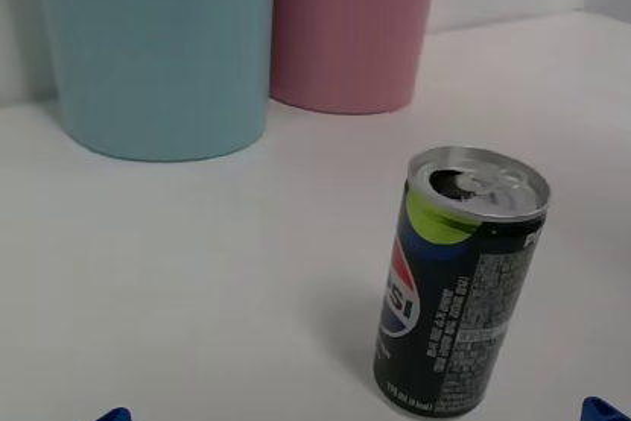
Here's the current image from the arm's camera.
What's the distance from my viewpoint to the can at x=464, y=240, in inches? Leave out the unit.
7.9
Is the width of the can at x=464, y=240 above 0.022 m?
yes
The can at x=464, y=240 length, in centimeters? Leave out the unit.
11.1
